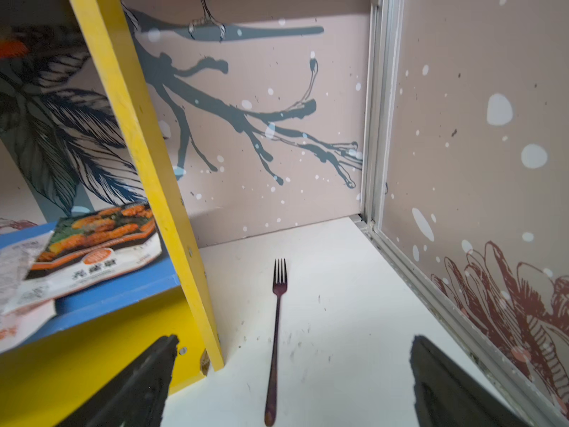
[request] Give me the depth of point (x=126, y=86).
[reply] Around 6.0 inches.
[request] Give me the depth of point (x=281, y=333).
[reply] Around 12.6 inches.
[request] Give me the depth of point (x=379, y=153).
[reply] Around 19.6 inches.
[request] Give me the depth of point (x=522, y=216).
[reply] Around 10.3 inches.
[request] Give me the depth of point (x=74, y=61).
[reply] Around 15.2 inches.
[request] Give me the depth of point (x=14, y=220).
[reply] Around 18.0 inches.
